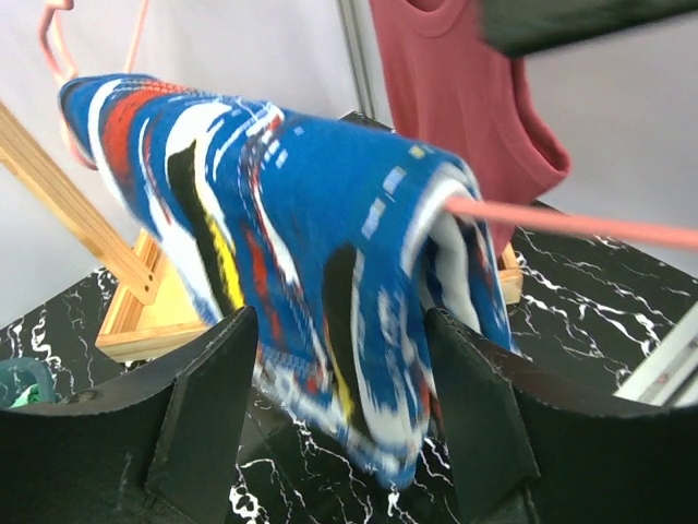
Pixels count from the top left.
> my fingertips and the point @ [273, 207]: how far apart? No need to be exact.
approx. 5 centimeters
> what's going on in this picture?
a colourful patterned cloth, mostly blue, is draped over a pink line above a black marbled surface, with black gripper fingers in front of it and a reddish-pink sleeveless top hanging behind.
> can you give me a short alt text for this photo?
a gripper close to a bright blue patterned cloth hanging on a pink line.
